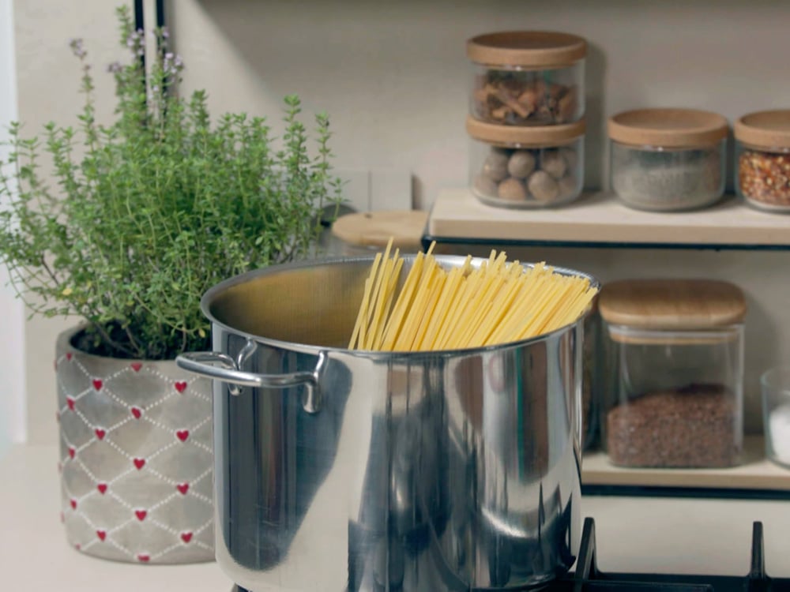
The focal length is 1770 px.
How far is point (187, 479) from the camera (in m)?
1.209
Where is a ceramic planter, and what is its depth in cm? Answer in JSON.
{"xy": [134, 457], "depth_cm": 120.8}
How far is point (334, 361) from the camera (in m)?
0.952
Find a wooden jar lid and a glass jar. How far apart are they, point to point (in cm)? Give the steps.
Wooden jar lid: pixel (672, 303), depth ≈ 136.7 cm
Glass jar: pixel (673, 373), depth ≈ 137.1 cm
Gap in the image plane ≈ 5.4 cm
Depth gap = 137.1 - 136.7 = 0.4 cm
Straight-line distance = √(gap in the image plane² + depth gap²) = √(5.4² + 0.4²) = 5.4 cm
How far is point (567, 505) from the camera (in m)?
1.019
